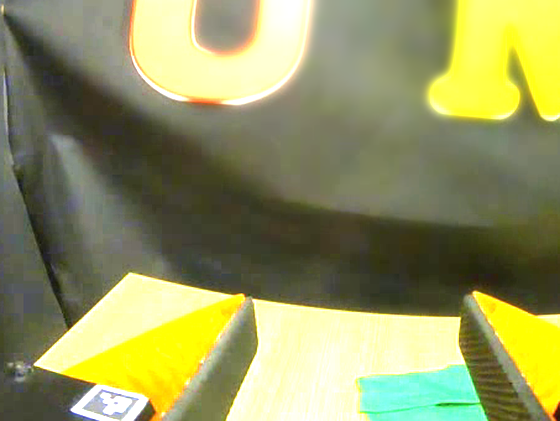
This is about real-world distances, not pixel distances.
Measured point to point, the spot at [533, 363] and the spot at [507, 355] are 0.009 meters apart.
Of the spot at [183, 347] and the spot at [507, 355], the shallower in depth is the spot at [507, 355].
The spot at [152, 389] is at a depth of 0.095 meters.
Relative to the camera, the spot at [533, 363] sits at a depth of 0.090 meters.
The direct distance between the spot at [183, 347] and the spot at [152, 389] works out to 0.024 meters.
